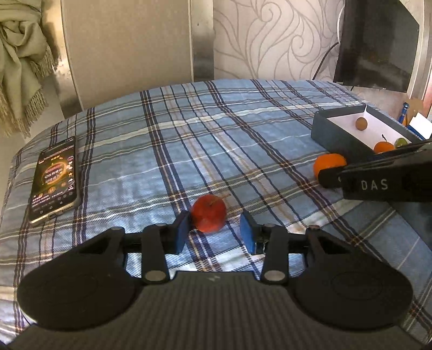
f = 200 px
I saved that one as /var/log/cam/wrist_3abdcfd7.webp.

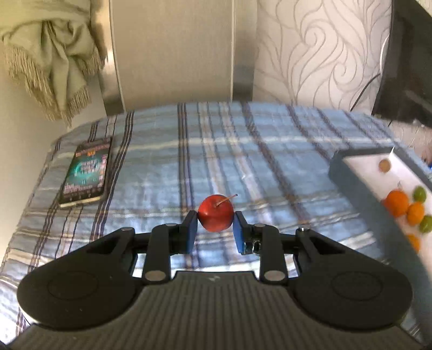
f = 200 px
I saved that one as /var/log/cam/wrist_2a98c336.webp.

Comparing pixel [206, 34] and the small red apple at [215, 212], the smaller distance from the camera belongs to the small red apple at [215, 212].
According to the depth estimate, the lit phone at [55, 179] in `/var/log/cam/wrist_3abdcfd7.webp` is 19.7 cm from the camera.
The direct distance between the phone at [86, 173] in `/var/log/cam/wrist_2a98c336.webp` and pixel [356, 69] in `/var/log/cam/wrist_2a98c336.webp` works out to 79.6 cm.
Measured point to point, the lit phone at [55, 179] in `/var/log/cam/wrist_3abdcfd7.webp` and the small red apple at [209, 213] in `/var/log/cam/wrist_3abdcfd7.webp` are 20.6 cm apart.
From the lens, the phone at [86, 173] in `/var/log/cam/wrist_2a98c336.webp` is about 26.0 cm away.
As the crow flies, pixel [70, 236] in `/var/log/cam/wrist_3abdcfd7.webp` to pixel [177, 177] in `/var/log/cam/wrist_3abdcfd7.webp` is 12.9 cm.
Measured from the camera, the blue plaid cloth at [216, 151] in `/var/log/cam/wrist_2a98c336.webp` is 31.1 cm away.
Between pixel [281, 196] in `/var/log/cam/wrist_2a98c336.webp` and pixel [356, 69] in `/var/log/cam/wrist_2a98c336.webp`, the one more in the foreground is pixel [281, 196] in `/var/log/cam/wrist_2a98c336.webp`.
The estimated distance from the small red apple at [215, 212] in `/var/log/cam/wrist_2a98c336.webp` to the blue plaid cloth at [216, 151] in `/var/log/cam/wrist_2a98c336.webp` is 17.8 cm.
